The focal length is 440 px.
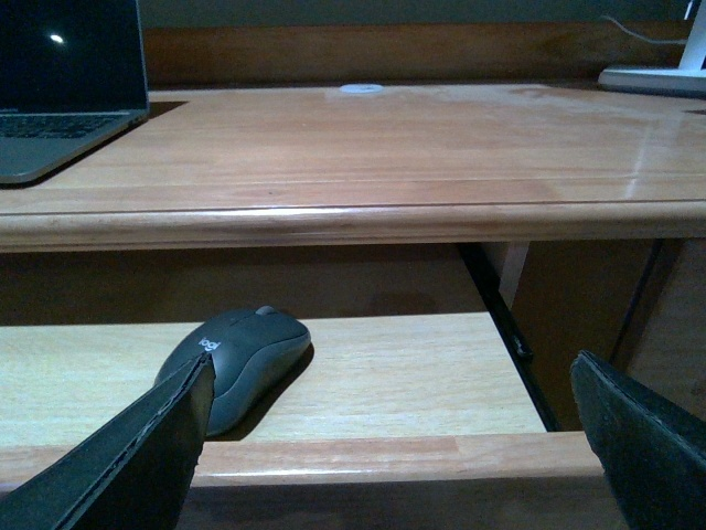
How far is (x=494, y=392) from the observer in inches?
9.52

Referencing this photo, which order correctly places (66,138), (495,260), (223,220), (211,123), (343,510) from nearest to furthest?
(343,510)
(223,220)
(495,260)
(66,138)
(211,123)

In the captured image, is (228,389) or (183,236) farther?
(183,236)

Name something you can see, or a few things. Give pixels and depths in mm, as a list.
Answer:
- mouse (237,353): 219 mm
- desk (386,133): 431 mm

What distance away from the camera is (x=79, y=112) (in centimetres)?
49.0

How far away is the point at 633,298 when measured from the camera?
1.084 ft

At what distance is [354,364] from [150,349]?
130 millimetres

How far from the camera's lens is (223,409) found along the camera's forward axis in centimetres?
20.6

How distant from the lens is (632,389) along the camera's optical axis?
84 millimetres

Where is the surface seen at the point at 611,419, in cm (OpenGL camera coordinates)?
(5.1, -3.0, -8.6)

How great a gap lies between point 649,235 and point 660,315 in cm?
8.5

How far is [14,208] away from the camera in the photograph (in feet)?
0.890

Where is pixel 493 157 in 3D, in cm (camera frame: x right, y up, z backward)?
(11.4, 9.2, -35.7)

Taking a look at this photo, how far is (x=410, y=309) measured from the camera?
30.9 centimetres

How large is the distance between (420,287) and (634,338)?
177 mm

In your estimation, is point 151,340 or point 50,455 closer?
point 50,455

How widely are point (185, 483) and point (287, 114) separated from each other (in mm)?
485

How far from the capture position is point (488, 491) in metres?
0.179
